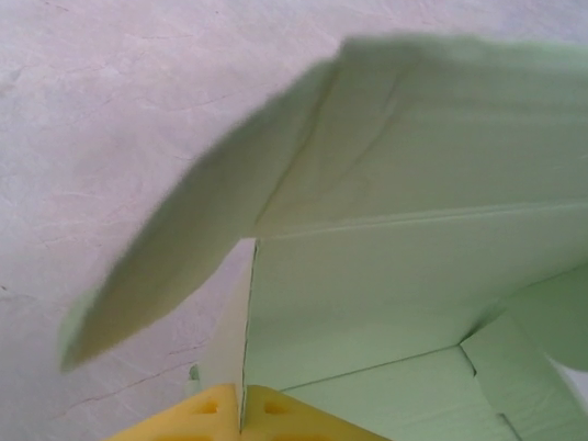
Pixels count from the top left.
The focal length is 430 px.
wrist frame vert delta from the gripper axis to the box at 419,203 - up 1.3 inches
the box at 419,203 depth along approach from the fingertips - 1.5 inches
the box at 419,203 sideways distance from gripper - right 1.9 inches
